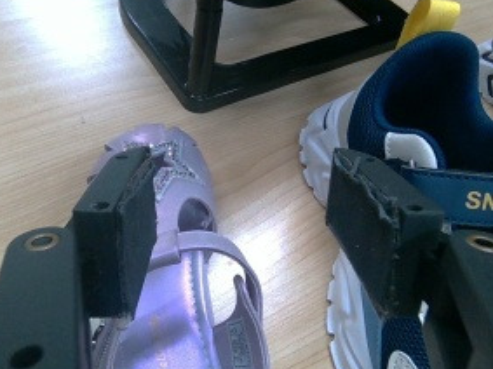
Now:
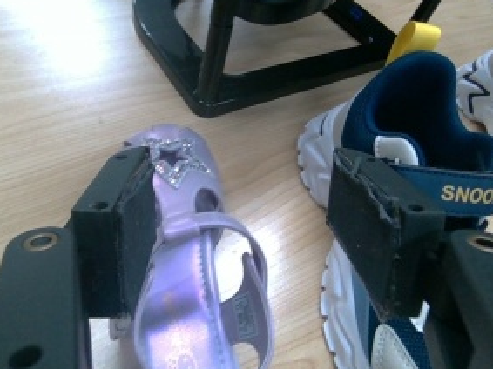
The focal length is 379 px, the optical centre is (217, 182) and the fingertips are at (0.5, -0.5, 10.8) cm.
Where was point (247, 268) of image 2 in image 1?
[239, 293]
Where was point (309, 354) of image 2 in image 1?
out of view
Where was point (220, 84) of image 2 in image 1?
[212, 75]
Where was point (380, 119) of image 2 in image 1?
[391, 112]
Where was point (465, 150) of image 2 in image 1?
out of view
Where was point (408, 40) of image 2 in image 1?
[422, 19]
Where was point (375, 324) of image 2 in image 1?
[388, 349]
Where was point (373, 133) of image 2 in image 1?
[383, 129]
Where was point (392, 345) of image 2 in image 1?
out of view
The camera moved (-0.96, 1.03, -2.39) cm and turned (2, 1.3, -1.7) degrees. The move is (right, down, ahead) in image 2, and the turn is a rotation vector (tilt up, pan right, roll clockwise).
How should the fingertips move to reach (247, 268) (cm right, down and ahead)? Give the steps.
In image 1: (239, 293)
Lens distortion: small
Without the rotation = (239, 293) rotated by (-2, -1.3, 1.7) degrees = (227, 308)
Parallax in y = 308 - 268 = 40 px
Pixels from centre = 308 - 182 = 126 px
Depth = (focal length * move down - pixels from centre * move ahead) / parallax = (379 * 1.03 - 126 * (-2.39)) / 40 = (390.37 - (-301.14)) / 40 = 691.51 / 40 = 17.3 cm
Right of the camera = (x - centre x) * depth / focal length = (247 - 217) * 17.3 / 379 = 1.4 cm
Down from the camera = (y - centre y) * depth / focal length = (268 - 182) * 17.3 / 379 = 3.9 cm
From the fingertips = (right, down, depth) - fingertips = (1.4, 3.9, 17.3) - (0.5, -0.5, 10.8) = (0.9, 4.4, 6.5) cm
Is that point where the fingertips would close? no
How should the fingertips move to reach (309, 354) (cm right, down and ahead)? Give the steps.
In image 1: out of view, so can't triangulate
Depth: about 20.6 cm
Right of the camera = (x - centre x) * depth / focal length = (309 - 217) * 20.6 / 379 = 5.0 cm
Down from the camera = (y - centre y) * depth / focal length = (354 - 182) * 20.6 / 379 = 9.3 cm
From the fingertips = (right, down, depth) - fingertips = (5.0, 9.3, 20.6) - (0.5, -0.5, 10.8) = (4.5, 9.8, 9.8) cm
Is that point where the fingertips would close? no
